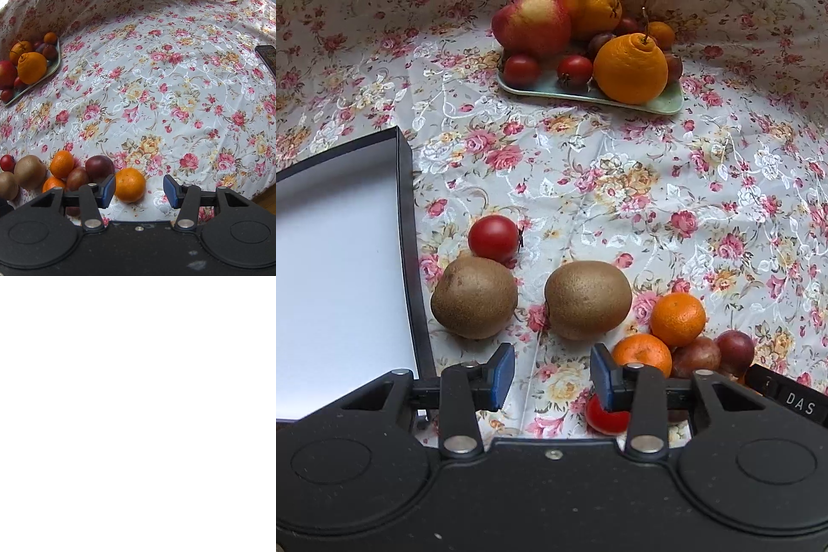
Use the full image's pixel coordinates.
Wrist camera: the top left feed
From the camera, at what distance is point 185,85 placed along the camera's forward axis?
0.230 meters

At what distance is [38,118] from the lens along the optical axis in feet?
0.822

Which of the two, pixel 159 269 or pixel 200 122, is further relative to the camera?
pixel 200 122

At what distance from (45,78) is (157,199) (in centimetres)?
31.4

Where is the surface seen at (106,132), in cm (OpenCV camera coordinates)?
(-4.6, -0.8, 22.6)

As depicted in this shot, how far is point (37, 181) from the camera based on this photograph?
0.658ft

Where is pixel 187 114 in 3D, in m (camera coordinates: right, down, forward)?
(0.070, -0.034, 0.219)

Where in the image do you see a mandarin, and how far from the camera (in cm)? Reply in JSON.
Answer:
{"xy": [129, 184], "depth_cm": 17.2}

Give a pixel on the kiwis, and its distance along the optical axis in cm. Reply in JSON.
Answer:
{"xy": [29, 171], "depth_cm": 18.9}

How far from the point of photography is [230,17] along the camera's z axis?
0.868 feet

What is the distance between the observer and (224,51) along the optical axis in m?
0.239

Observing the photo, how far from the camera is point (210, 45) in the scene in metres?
0.245

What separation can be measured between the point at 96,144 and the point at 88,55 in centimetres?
17.9

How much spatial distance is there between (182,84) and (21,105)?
1.054 feet

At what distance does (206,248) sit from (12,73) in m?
0.425

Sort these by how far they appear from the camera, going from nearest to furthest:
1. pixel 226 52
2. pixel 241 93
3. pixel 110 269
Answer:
pixel 110 269 < pixel 241 93 < pixel 226 52

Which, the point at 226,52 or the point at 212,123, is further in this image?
the point at 226,52

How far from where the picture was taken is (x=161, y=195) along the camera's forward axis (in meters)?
0.190

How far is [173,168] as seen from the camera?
7.97 inches
